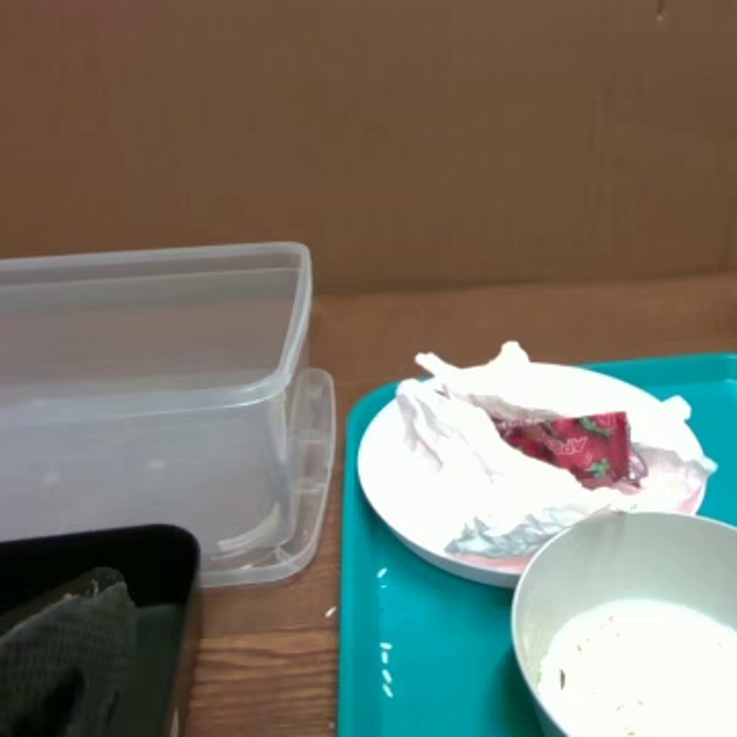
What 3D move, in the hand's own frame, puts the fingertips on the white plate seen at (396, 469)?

left by 34 mm / down by 138 mm / forward by 235 mm

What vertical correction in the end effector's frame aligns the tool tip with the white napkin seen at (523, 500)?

down by 111 mm

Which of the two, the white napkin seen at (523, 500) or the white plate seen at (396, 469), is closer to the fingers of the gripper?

the white napkin

